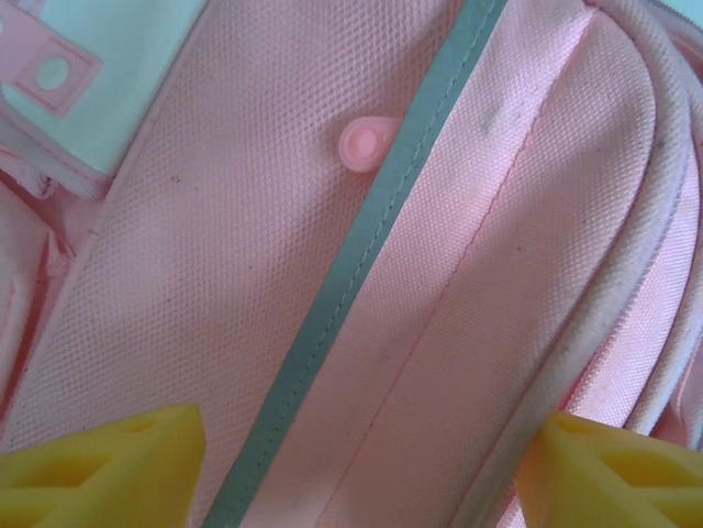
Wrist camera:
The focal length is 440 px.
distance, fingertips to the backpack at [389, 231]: 4.9 cm
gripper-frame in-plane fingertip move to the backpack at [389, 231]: 0.9 cm right; 3.0 cm up
